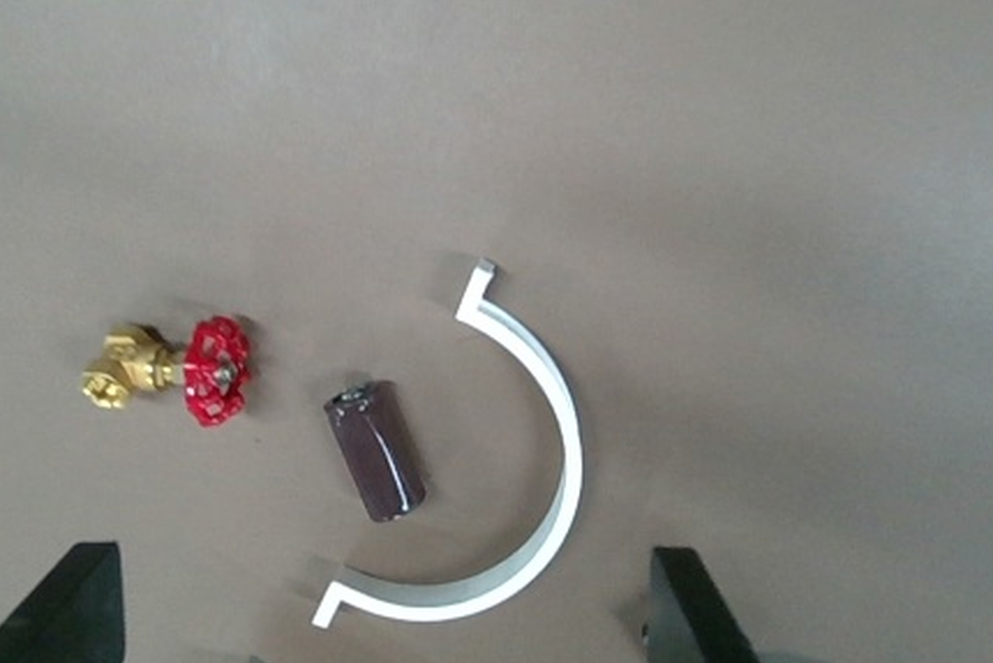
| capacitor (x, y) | <375, 453> |
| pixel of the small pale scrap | small pale scrap not found |
